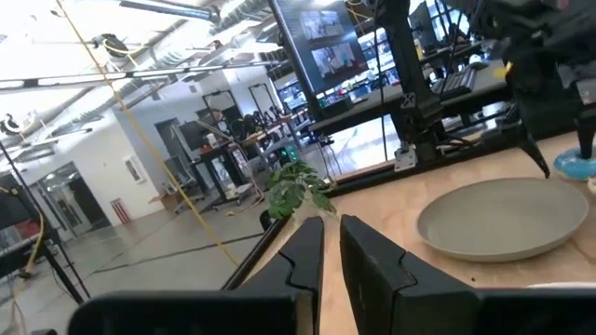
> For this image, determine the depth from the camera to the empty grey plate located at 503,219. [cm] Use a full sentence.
The estimated depth of the empty grey plate located at 503,219 from the camera is 40.5 cm.
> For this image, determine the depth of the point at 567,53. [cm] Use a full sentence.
The estimated depth of the point at 567,53 from the camera is 38.0 cm.
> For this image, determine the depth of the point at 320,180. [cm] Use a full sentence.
The estimated depth of the point at 320,180 from the camera is 72.0 cm.
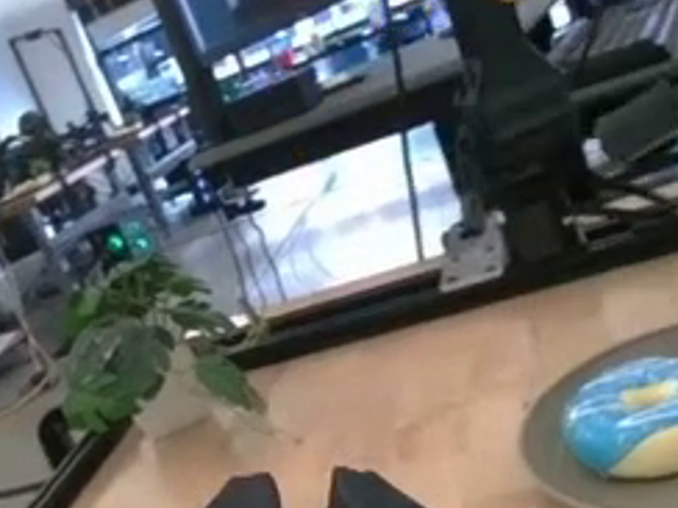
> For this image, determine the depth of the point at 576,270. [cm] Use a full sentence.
The estimated depth of the point at 576,270 from the camera is 70.5 cm.
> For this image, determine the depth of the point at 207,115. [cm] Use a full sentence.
The estimated depth of the point at 207,115 from the camera is 121.1 cm.
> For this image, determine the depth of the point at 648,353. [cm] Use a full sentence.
The estimated depth of the point at 648,353 from the camera is 52.5 cm.
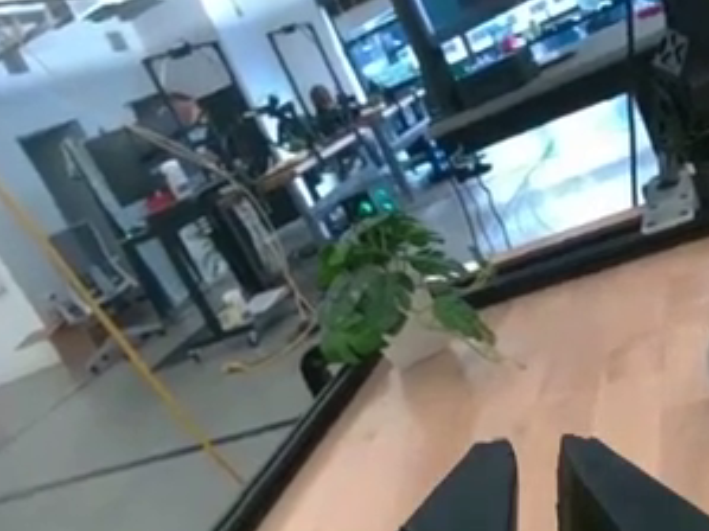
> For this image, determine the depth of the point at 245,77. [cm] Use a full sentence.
The estimated depth of the point at 245,77 from the camera is 449.6 cm.
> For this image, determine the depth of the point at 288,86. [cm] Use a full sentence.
The estimated depth of the point at 288,86 from the camera is 451.2 cm.
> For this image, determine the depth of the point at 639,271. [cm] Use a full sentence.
The estimated depth of the point at 639,271 from the camera is 64.7 cm.
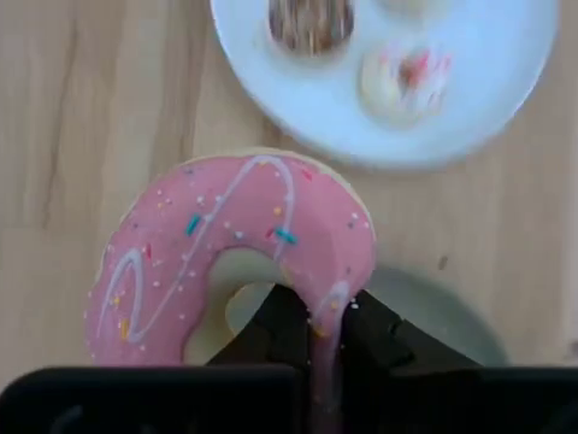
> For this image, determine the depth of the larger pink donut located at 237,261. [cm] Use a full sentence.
The estimated depth of the larger pink donut located at 237,261 from the camera is 9.3 cm.
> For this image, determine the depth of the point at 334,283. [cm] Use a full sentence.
The estimated depth of the point at 334,283 from the camera is 8.4 cm.
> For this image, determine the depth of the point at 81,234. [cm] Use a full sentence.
The estimated depth of the point at 81,234 from the camera is 21.0 cm.
